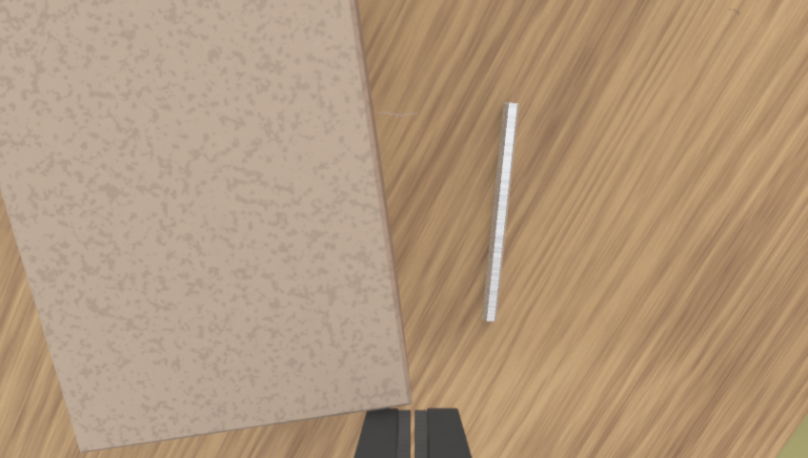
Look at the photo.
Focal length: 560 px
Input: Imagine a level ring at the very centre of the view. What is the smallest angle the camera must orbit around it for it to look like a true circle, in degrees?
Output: 13
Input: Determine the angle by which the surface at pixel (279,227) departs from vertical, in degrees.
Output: 90
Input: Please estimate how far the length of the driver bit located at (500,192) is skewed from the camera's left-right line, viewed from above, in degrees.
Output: 86
